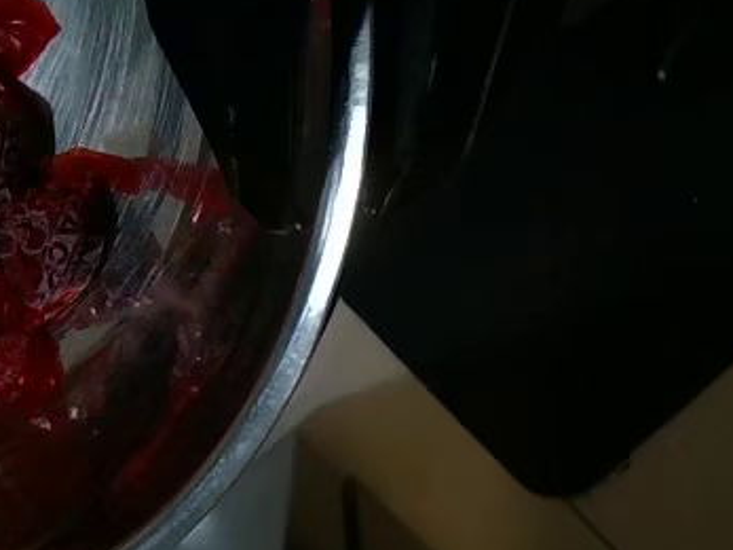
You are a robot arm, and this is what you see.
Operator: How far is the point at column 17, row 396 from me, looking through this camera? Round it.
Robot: The depth is 15 cm.
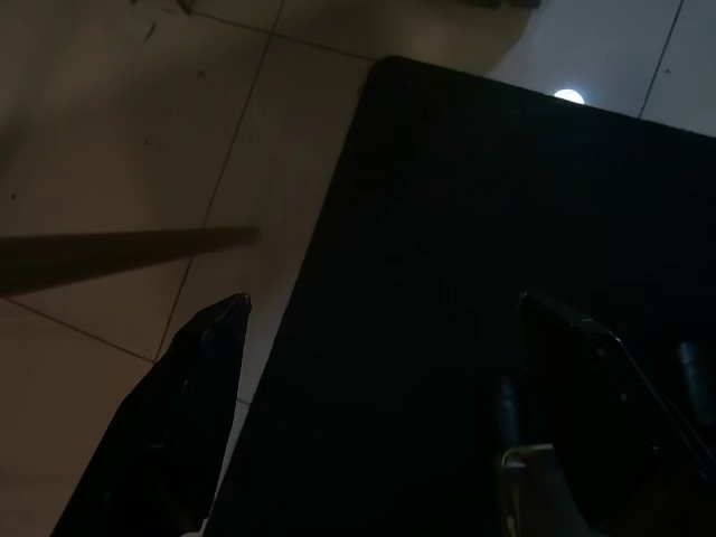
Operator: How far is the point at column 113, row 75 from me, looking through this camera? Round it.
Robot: The depth is 80 cm.
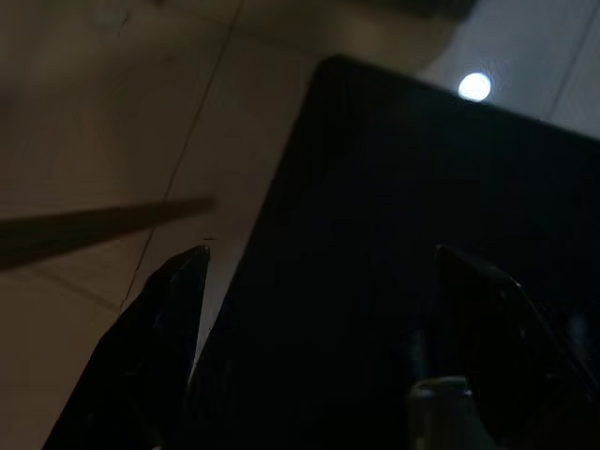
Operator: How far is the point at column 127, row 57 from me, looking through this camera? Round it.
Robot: The depth is 77 cm.
